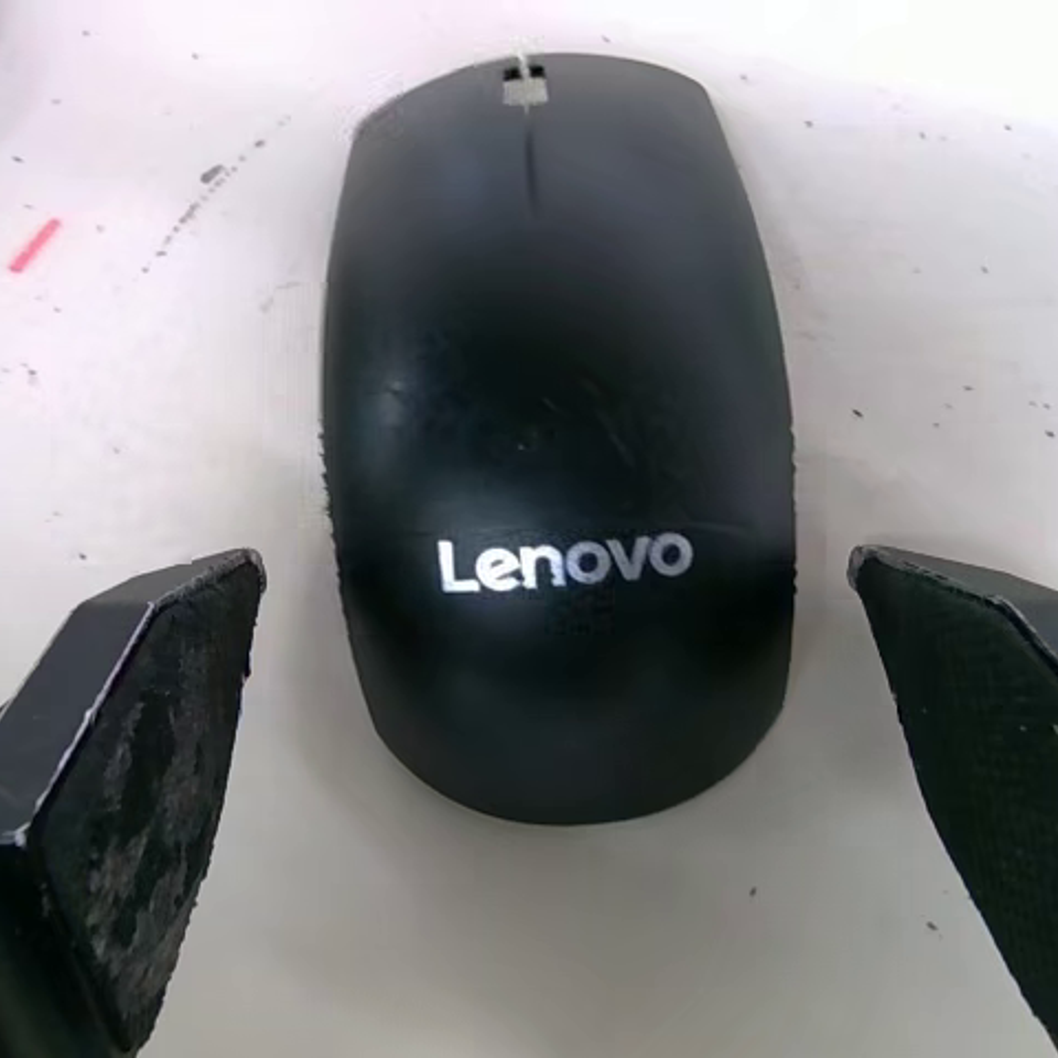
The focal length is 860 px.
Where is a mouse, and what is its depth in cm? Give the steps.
Position in the image: (558, 408)
Endpoints: (322, 445), (789, 433)
Apparent size = √((789 - 322)² + (445 - 433)²) = 467 px
Physical size ≈ 5.5 cm
Distance = focal length × physical size / apparent size = 860 × 5.5 / 467 = 10.1 cm
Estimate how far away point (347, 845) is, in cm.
9.7
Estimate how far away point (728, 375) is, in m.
0.096
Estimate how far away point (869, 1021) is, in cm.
8.2
